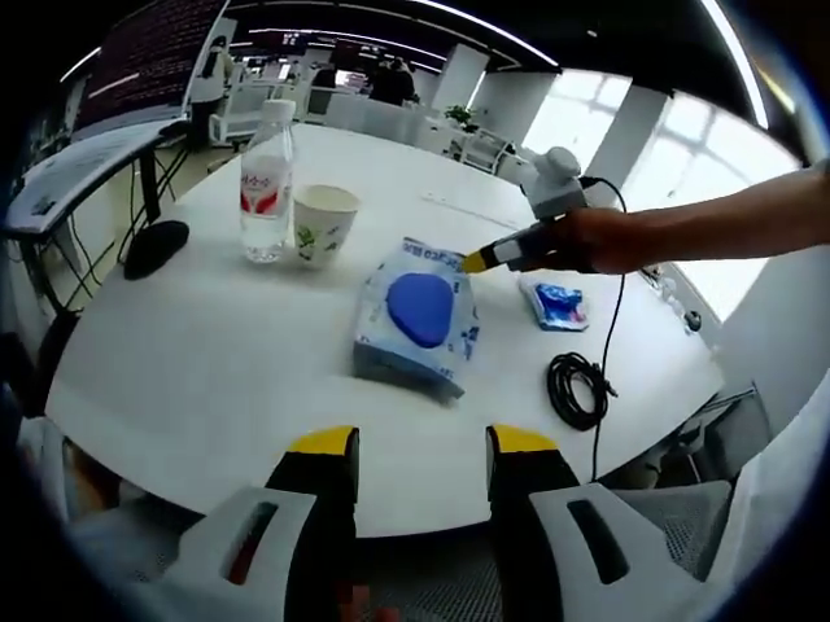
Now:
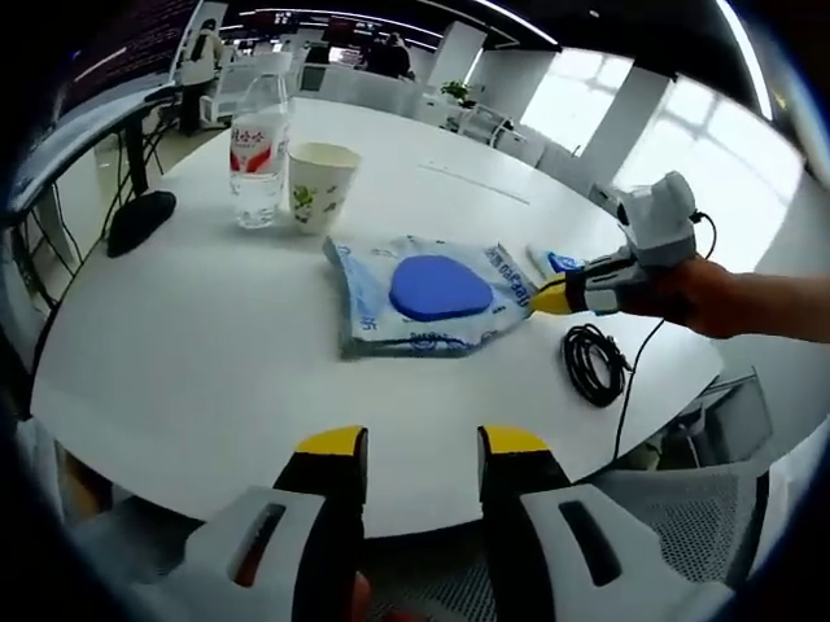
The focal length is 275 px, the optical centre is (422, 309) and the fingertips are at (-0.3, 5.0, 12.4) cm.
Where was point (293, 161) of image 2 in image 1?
[298, 205]
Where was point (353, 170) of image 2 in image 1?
[353, 213]
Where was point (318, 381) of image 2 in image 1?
[316, 394]
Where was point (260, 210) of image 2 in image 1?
[267, 246]
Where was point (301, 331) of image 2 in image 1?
[304, 352]
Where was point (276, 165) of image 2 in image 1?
[282, 207]
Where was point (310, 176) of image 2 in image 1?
[313, 219]
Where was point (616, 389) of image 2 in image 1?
[598, 413]
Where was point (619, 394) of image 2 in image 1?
[601, 418]
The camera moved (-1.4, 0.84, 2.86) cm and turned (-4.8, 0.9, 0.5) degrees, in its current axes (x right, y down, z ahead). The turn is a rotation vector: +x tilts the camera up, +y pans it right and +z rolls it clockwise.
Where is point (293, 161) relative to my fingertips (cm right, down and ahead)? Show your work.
In image 1: (298, 205)
Lens distortion: too large to triangulate
Estimated depth ≈ 19.4 cm
Right of the camera ≈ -11.2 cm
Down from the camera ≈ -12.9 cm
From the fingertips = (right, down, depth) - fingertips = (-11.2, -12.9, 19.4) - (-0.3, 5.0, 12.4) = (-10.9, -17.9, 7.0) cm
Would closing now pinch that exact spot? no
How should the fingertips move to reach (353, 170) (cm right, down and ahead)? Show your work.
In image 1: (353, 213)
Lens distortion: too large to triangulate
Estimated depth ≈ 21.6 cm
Right of the camera ≈ -6.2 cm
Down from the camera ≈ -12.3 cm
From the fingertips = (right, down, depth) - fingertips = (-6.2, -12.3, 21.6) - (-0.3, 5.0, 12.4) = (-5.9, -17.3, 9.2) cm
Would closing now pinch that exact spot? no
